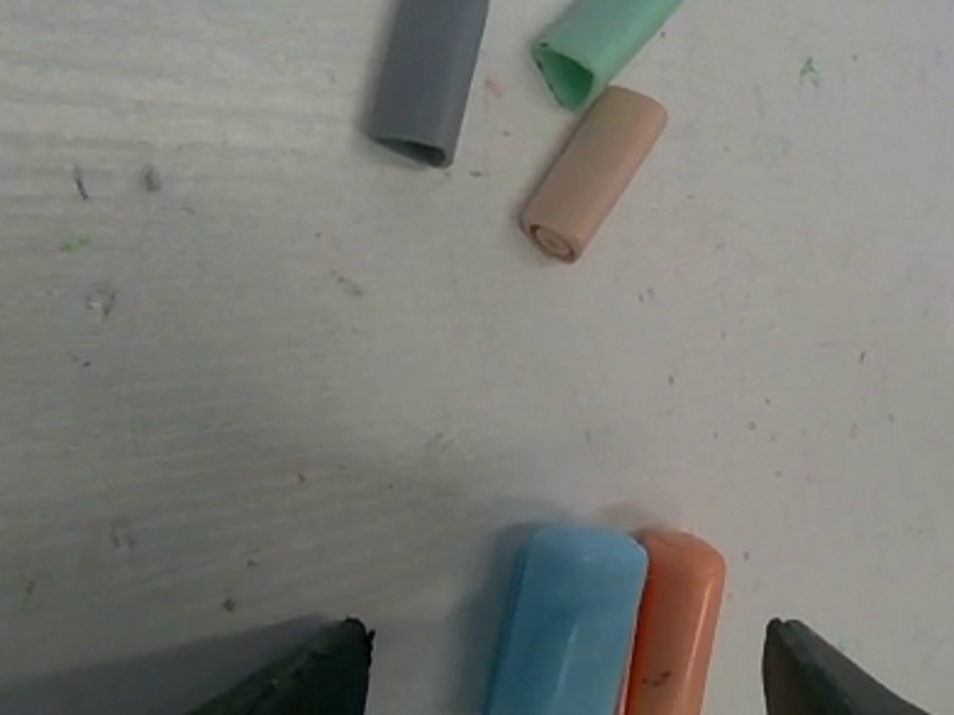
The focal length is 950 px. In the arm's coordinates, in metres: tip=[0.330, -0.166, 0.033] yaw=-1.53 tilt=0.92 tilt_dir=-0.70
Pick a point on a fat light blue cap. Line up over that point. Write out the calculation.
Fat light blue cap: pixel (564, 638)
Going straight down, the gripper lands at: (474, 591)
Gap right in the image ≈ 0.007 m
Gap up in the image ≈ -0.006 m
Image right, in the arm's axes = (cos(yaw), sin(yaw)) = (cos(-1.53), sin(-1.53)) = (0.041, -0.999)
Image up, in the arm's axes = (-sin(yaw), cos(yaw)) = (0.999, 0.041)
Move = gap right · image right + gap up · image up = 0.007 · (0.041, -0.999) + (-0.006) · (0.999, 0.041) = (-0.006, -0.007) m
Target = tip + move = (0.330, -0.166) + (-0.006, -0.007) = (0.324, -0.173) m
Distance to move = √((-0.006)² + (-0.007)²) = 0.009 m
Lined up already (within 0.02 m)? 0.009 < 0.02, so yes
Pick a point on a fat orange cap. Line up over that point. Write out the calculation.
Fat orange cap: pixel (672, 638)
Going straight down, the gripper lands at: (474, 591)
Gap right in the image ≈ 0.032 m
Gap up in the image ≈ -0.011 m
Image right, in the arm's axes = (cos(yaw), sin(yaw)) = (cos(-1.53), sin(-1.53)) = (0.041, -0.999)
Image up, in the arm's axes = (-sin(yaw), cos(yaw)) = (0.999, 0.041)
Move = gap right · image right + gap up · image up = 0.032 · (0.041, -0.999) + (-0.011) · (0.999, 0.041) = (-0.010, -0.032) m
Target = tip + move = (0.330, -0.166) + (-0.010, -0.032) = (0.320, -0.198) m
Distance to move = √((-0.010)² + (-0.032)²) = 0.034 m
Lined up already (within 0.02 m)? 0.034 ≥ 0.02, so no
